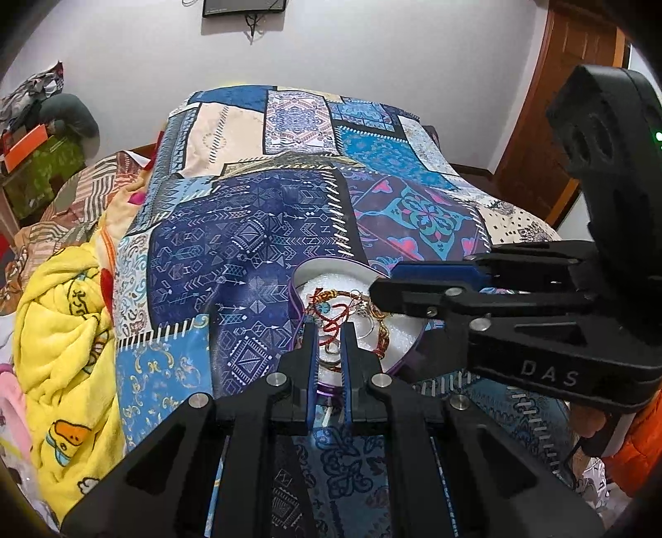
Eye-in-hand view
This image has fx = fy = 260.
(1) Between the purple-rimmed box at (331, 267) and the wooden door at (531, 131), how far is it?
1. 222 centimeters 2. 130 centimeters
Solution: 1
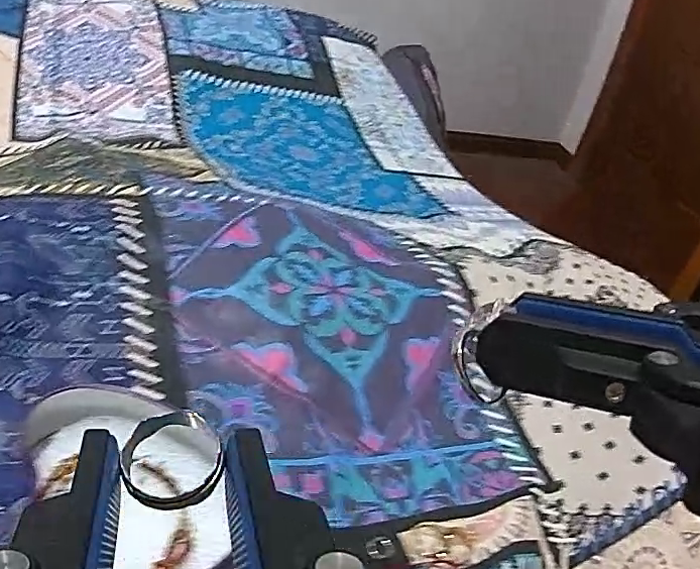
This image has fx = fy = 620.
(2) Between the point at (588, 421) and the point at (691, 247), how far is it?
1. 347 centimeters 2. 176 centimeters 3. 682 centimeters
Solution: 2
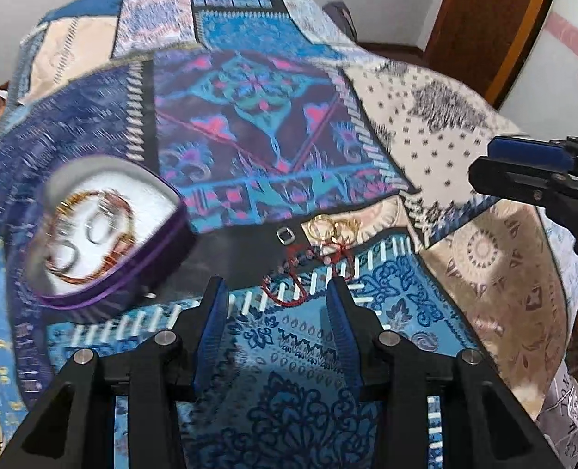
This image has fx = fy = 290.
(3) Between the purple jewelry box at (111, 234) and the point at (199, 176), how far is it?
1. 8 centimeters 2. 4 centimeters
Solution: 1
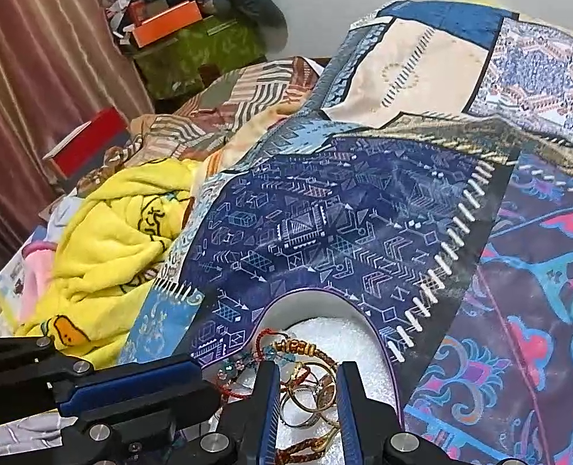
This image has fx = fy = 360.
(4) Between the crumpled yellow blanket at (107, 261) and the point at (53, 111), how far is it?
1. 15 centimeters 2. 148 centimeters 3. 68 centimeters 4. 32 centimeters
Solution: 2
